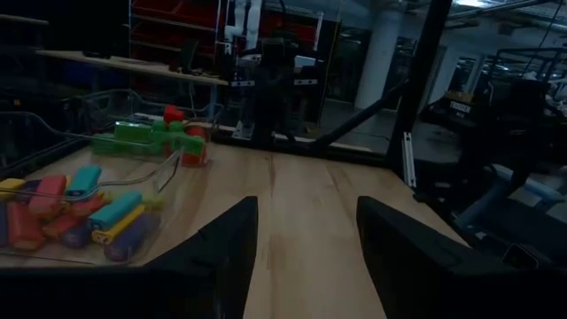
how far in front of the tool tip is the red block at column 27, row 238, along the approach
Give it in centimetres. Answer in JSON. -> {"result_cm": 15.9}
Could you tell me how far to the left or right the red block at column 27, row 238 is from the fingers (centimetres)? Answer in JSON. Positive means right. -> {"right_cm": -28.7}
